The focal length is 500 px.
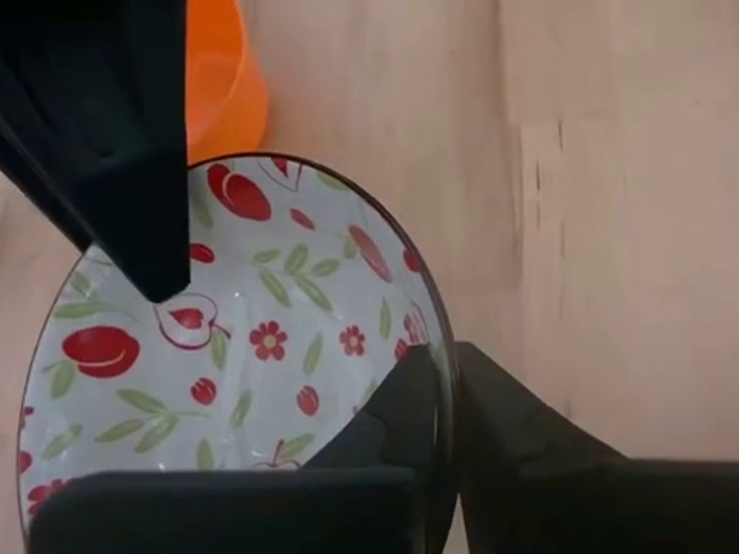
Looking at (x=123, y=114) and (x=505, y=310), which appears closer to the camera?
(x=123, y=114)

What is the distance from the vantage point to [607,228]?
188mm

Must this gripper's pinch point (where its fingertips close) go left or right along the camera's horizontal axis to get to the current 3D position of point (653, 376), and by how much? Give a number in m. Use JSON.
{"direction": "right", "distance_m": 0.084}

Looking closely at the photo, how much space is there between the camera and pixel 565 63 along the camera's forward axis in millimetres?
212

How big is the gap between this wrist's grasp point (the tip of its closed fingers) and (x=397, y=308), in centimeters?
1.6

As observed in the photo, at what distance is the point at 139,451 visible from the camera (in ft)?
0.447

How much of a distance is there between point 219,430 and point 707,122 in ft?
0.674

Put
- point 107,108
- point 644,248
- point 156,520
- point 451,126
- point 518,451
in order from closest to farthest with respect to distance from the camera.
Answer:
point 156,520 < point 518,451 < point 107,108 < point 644,248 < point 451,126

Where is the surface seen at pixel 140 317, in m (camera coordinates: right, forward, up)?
(-0.063, 0.142, -0.011)

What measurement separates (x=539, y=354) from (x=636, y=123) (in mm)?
101

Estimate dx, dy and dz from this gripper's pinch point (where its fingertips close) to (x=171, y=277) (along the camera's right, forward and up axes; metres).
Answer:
(-0.065, 0.020, 0.019)

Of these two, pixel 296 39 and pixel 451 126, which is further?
pixel 296 39

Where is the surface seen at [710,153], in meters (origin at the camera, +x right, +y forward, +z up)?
(0.130, 0.184, 0.047)

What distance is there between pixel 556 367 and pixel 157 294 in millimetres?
135

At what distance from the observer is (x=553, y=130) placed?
0.674 ft

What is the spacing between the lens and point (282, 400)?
0.136m

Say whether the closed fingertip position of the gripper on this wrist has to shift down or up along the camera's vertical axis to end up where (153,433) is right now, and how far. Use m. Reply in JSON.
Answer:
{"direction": "down", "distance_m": 0.023}

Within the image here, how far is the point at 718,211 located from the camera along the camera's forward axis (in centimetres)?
17.7

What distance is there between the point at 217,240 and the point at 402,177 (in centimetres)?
10.7

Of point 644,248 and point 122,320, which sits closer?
point 122,320

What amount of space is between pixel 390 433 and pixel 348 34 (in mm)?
234

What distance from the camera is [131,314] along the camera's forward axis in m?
0.141

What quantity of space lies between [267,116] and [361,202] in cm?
16.1

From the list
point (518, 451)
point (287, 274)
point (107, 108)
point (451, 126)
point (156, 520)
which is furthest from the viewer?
point (451, 126)

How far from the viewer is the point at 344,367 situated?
0.129 meters

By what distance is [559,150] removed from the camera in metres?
0.202

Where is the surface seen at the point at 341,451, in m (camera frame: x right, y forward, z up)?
(-0.003, 0.062, -0.022)
